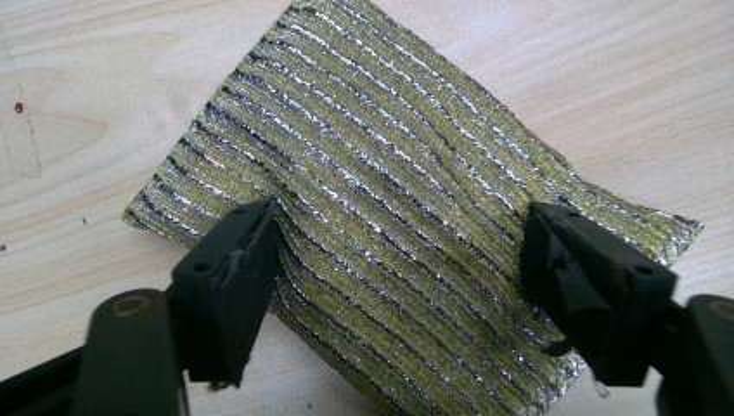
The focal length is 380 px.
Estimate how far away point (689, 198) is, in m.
0.118
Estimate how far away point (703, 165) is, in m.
0.118
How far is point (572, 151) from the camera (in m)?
0.119
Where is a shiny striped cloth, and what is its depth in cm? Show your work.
Pixel: (347, 127)
Edge pixels: (223, 84), (530, 307)
Apparent span = √((530 − 223)² + (307 − 84)²) = 379 px
Actual span ≈ 11.0 cm
Depth = focal length × actual span / apparent span = 380 × 11.0 / 379 = 11.0 cm
